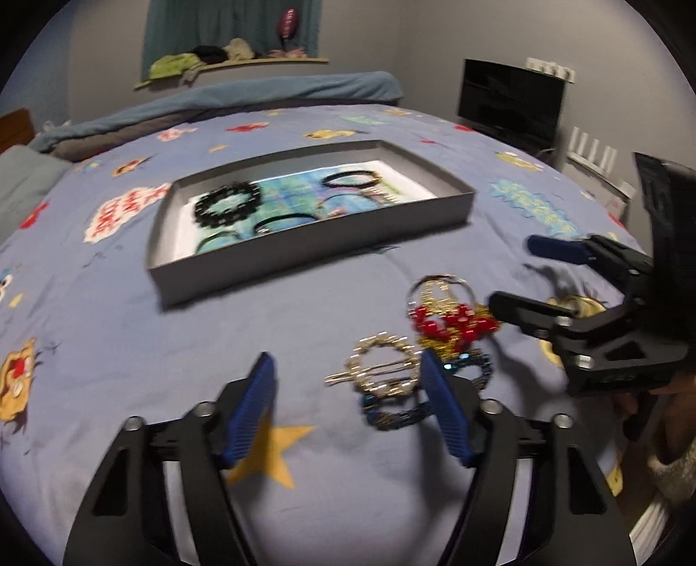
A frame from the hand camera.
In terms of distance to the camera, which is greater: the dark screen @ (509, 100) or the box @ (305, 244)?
The dark screen

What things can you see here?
I can see bracelets and other beaded jewelry, a shallow grey box, a patterned bed cover, black gripper parts, a dark screen, and a curtained window with items on its sill.

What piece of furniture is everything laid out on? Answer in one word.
Bed

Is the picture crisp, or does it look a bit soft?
It looks a bit soft and blurry, with dark rounded corners.

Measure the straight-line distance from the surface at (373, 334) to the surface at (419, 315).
~0.030 metres

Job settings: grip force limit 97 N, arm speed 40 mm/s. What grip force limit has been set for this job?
The grip force limit is set to 97 N.

